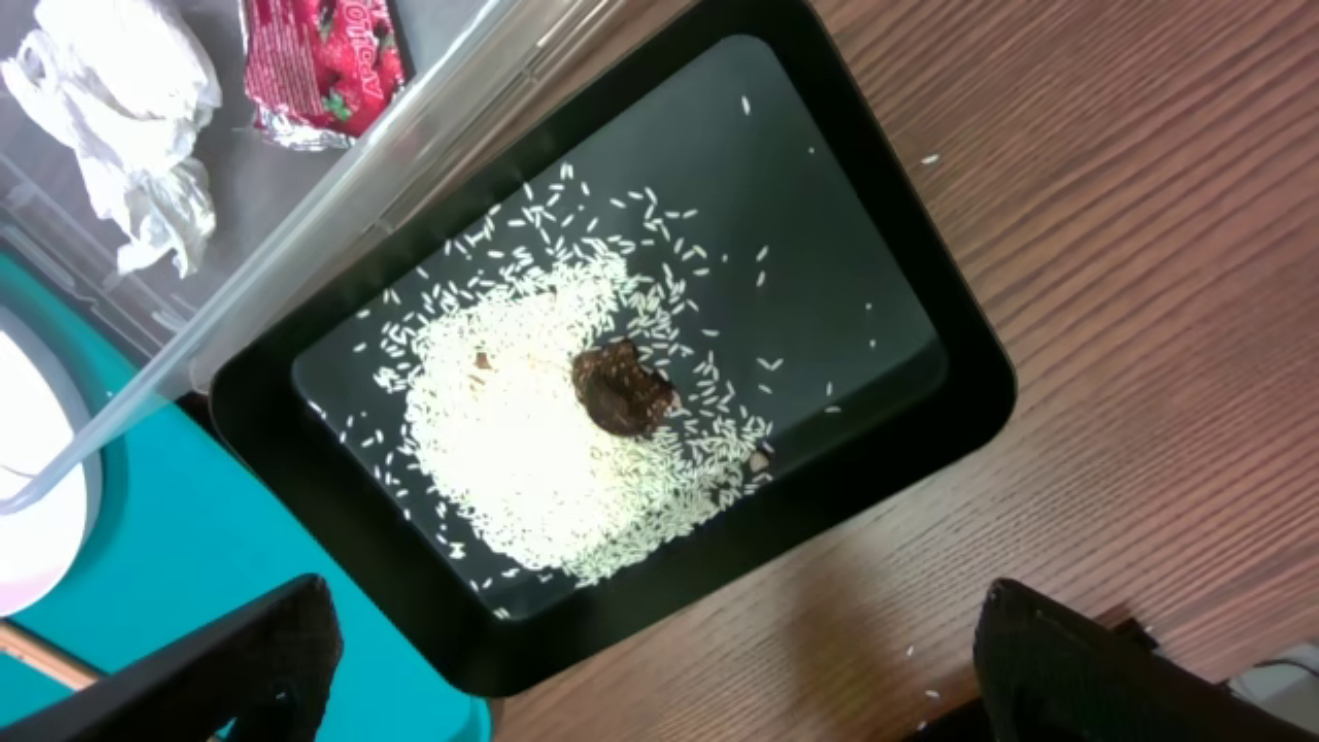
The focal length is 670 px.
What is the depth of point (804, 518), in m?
0.28
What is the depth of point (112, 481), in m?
0.32
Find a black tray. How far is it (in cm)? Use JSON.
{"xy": [798, 178], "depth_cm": 26.0}
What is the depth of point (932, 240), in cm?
23.1
